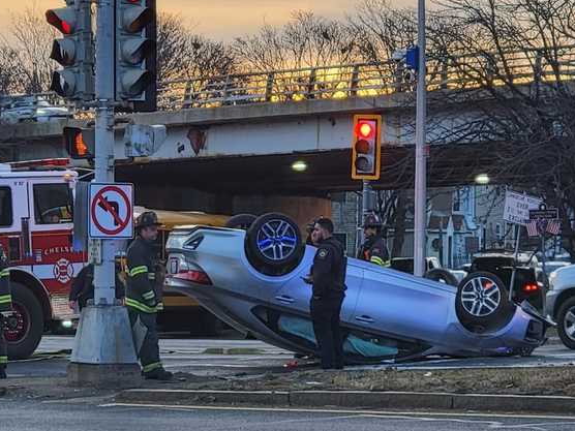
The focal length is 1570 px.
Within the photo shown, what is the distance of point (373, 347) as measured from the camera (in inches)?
703

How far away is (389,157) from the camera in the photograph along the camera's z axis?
43705 millimetres

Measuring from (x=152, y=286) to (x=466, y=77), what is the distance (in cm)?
1925

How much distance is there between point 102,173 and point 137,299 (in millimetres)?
1506

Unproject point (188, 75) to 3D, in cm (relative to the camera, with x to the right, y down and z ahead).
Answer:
(-497, -703, 7904)

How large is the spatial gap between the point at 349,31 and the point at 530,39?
36245 mm

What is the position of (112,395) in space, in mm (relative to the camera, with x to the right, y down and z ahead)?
(-1708, 1754, 15310)

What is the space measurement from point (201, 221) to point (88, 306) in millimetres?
15888

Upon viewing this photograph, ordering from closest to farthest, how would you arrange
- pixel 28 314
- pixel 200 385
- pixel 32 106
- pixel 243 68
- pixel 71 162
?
1. pixel 200 385
2. pixel 28 314
3. pixel 71 162
4. pixel 32 106
5. pixel 243 68

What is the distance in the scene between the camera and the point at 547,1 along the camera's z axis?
3318cm

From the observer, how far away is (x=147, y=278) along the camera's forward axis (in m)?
16.6

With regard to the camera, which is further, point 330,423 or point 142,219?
point 142,219

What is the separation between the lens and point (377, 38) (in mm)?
64301

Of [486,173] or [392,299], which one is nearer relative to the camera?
[392,299]

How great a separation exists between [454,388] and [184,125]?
32.3 meters

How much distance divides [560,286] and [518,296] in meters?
6.93

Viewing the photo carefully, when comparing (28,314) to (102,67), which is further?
(28,314)

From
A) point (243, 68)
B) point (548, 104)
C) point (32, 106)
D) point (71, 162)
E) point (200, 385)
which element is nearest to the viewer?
point (200, 385)

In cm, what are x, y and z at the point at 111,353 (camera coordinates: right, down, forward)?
(-177, 139, 1578)

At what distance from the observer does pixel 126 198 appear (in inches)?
621

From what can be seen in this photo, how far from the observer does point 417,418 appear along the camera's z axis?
12701 mm

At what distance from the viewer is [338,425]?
481 inches

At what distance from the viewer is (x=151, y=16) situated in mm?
15545
